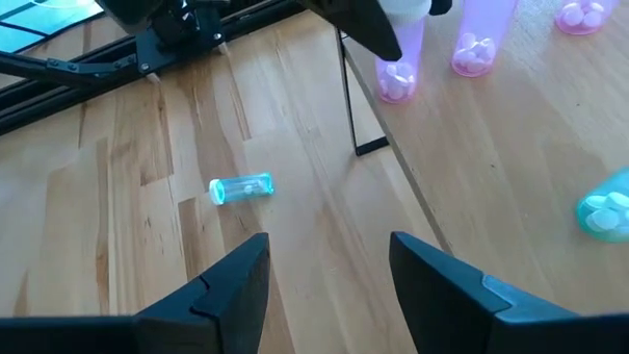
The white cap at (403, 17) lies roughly 13 cm from the fingertips.
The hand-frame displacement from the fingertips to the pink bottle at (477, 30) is 9 cm to the right, 7 cm up and 11 cm forward.
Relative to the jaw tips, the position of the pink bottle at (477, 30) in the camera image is higher.
